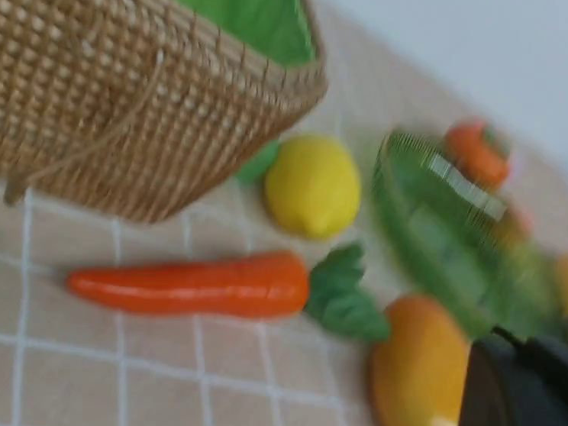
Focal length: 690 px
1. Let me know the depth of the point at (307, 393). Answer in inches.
Close to 17.1 in.
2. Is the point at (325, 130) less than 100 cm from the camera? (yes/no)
Yes
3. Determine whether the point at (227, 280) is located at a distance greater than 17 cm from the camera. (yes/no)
Yes
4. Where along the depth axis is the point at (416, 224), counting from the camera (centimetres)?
65.3 cm or so.
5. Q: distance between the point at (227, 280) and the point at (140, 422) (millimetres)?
approx 89 mm
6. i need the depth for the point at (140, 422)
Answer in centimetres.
Looks like 33.6 cm.
